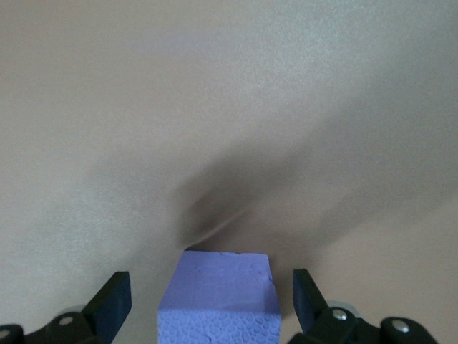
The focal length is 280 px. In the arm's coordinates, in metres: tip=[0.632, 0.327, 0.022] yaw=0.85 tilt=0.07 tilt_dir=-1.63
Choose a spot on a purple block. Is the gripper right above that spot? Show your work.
Purple block: pixel (220, 299)
Where the gripper would land: (212, 274)
Gap right in the image ≈ 0.006 m
Gap up in the image ≈ -0.001 m
Image right, in the arm's axes = (cos(yaw), sin(yaw)) = (cos(0.85), sin(0.85)) = (0.660, 0.751)
Image up, in the arm's axes = (-sin(yaw), cos(yaw)) = (-0.751, 0.660)
Move = gap right × image right + gap up × image up = 0.006 × (0.660, 0.751) + (-0.001) × (-0.751, 0.660) = (0.005, 0.004) m
New position = tip + move = (0.632, 0.327) + (0.005, 0.004) = (0.637, 0.331) m
Length of the move = √(0.005² + 0.004²) = 0.006 m
Lined up (within 0.02 m)? 0.006 < 0.02, so yes
